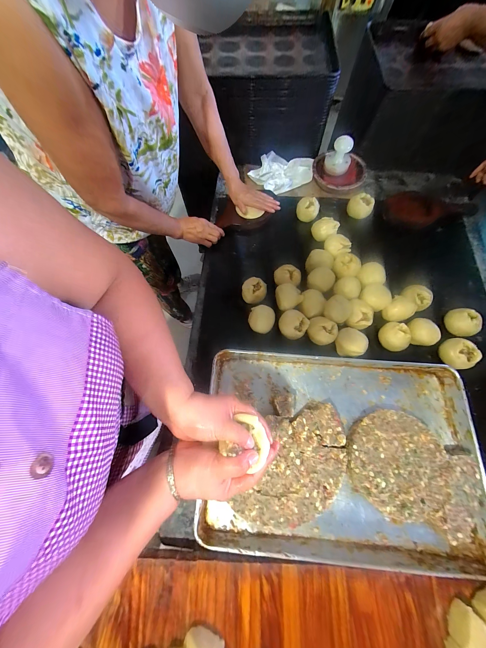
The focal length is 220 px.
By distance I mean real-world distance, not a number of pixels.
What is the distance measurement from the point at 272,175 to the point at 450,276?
2.223ft

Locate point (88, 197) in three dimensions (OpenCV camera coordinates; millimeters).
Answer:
(-311, -255, 443)

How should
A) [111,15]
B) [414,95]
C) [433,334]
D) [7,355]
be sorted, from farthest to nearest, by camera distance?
[414,95], [433,334], [111,15], [7,355]

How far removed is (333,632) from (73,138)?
36.81 inches

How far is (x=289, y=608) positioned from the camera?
40.9 cm

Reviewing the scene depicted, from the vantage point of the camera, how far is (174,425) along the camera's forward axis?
0.302 meters

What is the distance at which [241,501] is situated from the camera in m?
0.446

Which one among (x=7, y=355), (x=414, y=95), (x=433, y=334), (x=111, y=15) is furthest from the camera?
(x=414, y=95)

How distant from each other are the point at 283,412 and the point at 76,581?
394 mm

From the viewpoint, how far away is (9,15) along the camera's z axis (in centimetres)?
22.5

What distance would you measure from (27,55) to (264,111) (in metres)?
0.712

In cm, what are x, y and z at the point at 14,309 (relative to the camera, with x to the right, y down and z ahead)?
(-16.9, -1.1, 16.2)

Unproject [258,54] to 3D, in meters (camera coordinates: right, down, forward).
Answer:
(0.053, -0.911, 0.740)

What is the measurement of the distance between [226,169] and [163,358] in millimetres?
690

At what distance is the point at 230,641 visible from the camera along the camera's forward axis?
39.8cm

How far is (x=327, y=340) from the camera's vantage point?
58.2 centimetres

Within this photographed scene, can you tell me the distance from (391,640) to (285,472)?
320 millimetres

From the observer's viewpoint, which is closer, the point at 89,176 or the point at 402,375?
the point at 89,176

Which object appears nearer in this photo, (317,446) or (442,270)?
(317,446)

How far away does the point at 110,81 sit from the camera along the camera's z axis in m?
0.331

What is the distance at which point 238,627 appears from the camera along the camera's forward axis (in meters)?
0.405

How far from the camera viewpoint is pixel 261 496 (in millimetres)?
451

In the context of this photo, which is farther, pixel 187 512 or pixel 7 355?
pixel 187 512
